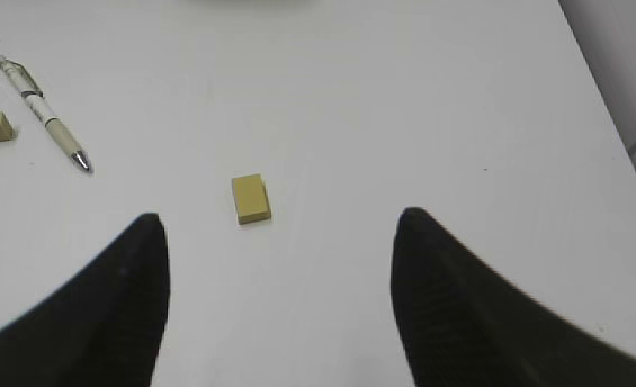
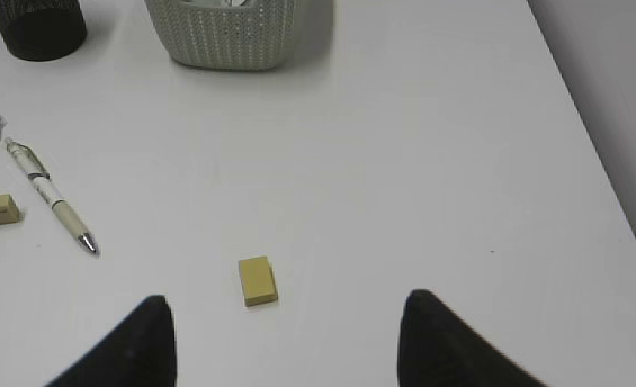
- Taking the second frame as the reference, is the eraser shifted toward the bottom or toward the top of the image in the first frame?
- Toward the top.
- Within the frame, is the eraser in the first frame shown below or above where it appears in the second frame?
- Above.
